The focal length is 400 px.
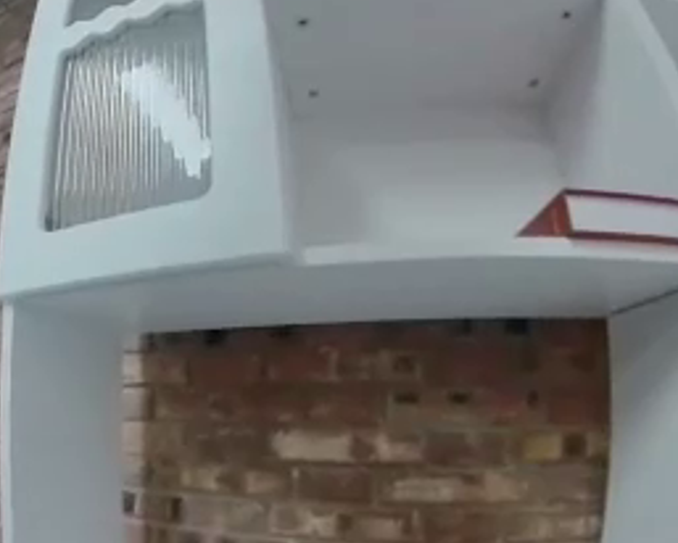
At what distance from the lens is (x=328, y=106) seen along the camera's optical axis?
2.043 ft

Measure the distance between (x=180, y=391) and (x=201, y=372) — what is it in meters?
0.047

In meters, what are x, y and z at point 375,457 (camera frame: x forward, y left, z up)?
(0.556, -0.066, -0.258)

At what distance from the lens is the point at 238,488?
535mm

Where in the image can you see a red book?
(629, 217)

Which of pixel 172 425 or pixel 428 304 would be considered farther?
pixel 172 425

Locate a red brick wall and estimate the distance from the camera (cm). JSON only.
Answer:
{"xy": [373, 444], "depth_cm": 56.1}

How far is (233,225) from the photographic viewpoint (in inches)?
12.40

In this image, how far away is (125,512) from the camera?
51.2 centimetres

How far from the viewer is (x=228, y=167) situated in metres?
0.331

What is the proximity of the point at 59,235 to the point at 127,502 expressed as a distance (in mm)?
477

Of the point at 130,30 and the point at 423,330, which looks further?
the point at 423,330

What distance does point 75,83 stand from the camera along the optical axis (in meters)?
0.383

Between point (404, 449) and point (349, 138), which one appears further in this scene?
point (349, 138)

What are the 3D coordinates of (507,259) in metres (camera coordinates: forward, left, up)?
(0.336, -0.132, 0.012)

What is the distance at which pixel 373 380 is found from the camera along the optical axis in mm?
588

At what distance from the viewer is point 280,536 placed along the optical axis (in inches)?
20.30

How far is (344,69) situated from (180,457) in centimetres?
61.3

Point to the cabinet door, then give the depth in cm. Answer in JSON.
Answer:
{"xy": [130, 101], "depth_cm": 36.9}

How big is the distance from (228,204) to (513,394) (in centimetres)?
48.4
